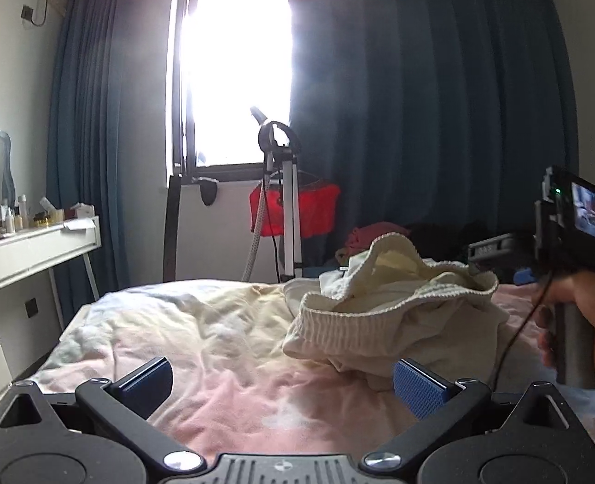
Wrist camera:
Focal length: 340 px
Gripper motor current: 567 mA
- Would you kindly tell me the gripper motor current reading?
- 567 mA
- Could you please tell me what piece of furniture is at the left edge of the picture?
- A white dressing table
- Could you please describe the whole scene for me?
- This is a bedroom with a bed in front of a bright window and dark blue curtains, and a crumpled cream garment lies on the pastel bed cover. A white dressing table stands on the left, and a hand holding a dark device is visible on the right. The gripper's jaws can be seen along the bottom.
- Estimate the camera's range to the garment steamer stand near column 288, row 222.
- 1.16 metres
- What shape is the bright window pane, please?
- Rectangular
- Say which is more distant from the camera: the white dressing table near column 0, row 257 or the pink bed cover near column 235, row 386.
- the white dressing table
